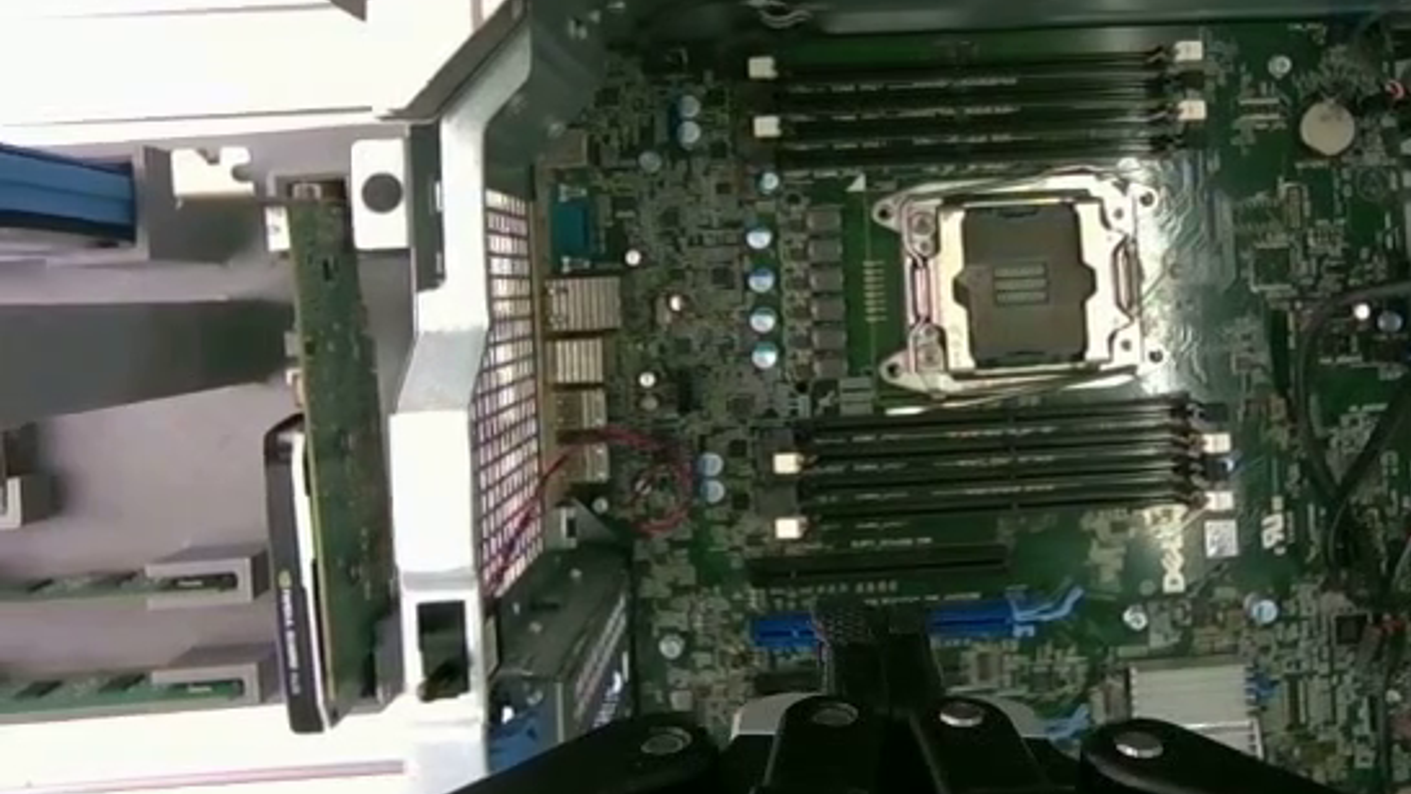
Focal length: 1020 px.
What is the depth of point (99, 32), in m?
0.375
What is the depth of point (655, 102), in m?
0.360
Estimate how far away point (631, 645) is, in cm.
35.3
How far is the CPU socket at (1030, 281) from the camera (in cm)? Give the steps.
True size ≈ 8.2 cm
Opposite edges: (909, 292), (1138, 272)
Size in the image = √((1138 - 909)² + (292 - 272)²) = 230 px
Distance = focal length · true size / size in the image = 1020 · 8.2 / 230 = 36.4 cm
